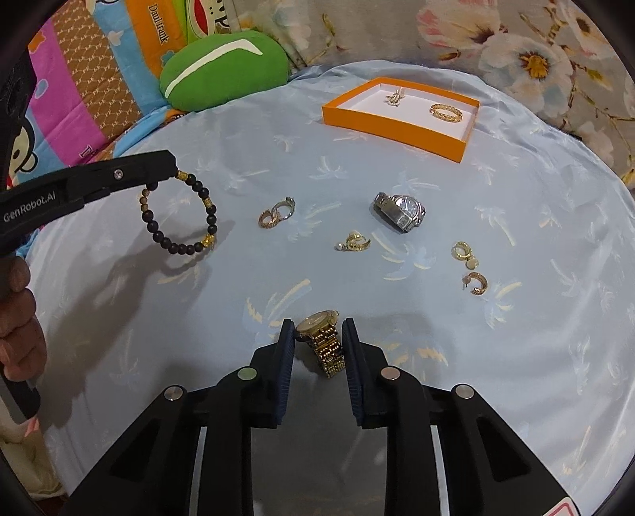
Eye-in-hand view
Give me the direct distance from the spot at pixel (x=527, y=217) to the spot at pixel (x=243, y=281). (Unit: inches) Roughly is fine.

11 inches.

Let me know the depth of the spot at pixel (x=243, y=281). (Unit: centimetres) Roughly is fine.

17 centimetres.

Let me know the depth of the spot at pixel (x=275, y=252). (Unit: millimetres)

179 millimetres.

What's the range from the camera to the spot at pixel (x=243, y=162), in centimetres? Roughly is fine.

27 centimetres.

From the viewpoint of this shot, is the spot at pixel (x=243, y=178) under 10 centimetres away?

No.

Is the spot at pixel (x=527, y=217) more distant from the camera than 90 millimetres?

Yes.

